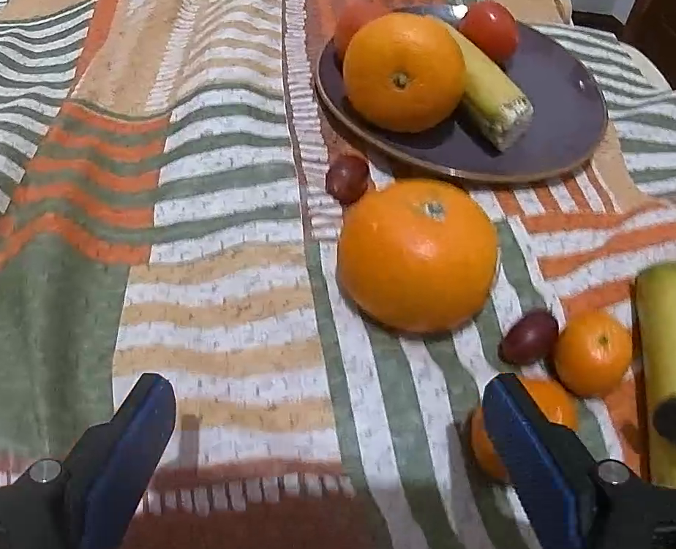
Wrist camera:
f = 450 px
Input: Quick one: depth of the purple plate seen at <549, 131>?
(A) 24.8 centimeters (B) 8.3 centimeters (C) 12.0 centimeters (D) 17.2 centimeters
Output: A
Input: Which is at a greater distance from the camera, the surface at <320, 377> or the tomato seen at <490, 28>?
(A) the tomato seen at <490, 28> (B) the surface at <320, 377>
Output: A
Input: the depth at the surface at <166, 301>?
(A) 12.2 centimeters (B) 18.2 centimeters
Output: B
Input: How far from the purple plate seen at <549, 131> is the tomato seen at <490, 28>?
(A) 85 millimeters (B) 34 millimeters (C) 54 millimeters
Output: A
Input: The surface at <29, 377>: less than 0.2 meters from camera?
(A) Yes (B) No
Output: A
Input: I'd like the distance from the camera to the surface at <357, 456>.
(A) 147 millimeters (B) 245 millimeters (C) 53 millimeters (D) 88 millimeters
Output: A
